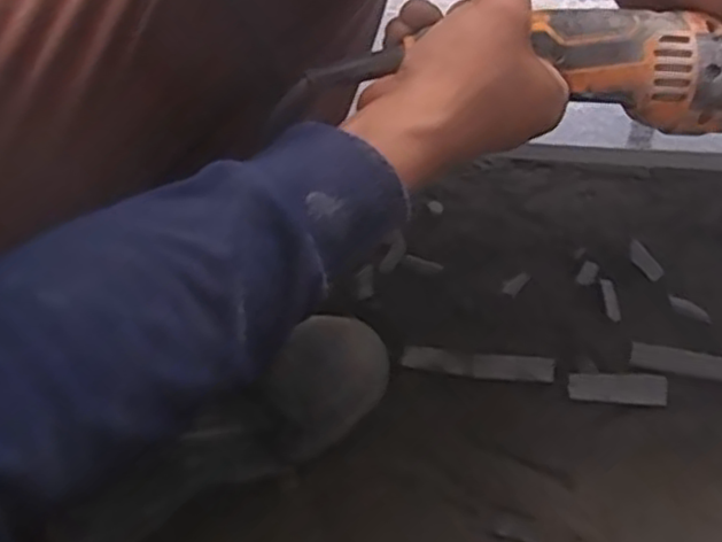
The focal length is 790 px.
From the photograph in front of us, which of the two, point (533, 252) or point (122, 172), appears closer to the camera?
point (122, 172)

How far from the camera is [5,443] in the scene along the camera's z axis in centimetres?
24.2

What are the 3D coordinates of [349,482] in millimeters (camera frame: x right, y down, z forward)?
(-8, 162, 629)

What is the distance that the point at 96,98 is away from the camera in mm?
392

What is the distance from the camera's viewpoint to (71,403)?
0.26 meters

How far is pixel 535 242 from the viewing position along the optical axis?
2.381 ft

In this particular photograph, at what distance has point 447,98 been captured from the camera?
34.9cm

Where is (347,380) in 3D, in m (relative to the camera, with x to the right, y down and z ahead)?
(-0.010, 0.084, 0.629)

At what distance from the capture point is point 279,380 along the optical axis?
614 mm

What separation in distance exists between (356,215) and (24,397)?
0.449ft

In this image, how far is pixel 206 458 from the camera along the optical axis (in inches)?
22.92

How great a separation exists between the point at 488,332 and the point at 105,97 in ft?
1.30

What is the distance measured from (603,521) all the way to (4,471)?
454 millimetres

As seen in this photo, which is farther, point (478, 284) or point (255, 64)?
point (478, 284)

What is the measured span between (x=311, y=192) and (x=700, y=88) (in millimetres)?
222

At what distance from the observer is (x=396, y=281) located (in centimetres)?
73.0

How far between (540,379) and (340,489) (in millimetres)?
180

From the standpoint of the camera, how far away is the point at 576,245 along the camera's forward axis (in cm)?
71.9

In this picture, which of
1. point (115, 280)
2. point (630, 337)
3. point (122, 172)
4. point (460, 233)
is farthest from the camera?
point (460, 233)

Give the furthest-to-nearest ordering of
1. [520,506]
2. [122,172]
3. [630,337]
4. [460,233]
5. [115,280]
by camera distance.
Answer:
[460,233] > [630,337] > [520,506] > [122,172] > [115,280]

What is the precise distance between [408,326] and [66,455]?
46.6 centimetres

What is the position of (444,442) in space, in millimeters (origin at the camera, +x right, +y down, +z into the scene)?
(67, 135, 636)

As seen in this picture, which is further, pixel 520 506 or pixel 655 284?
pixel 655 284
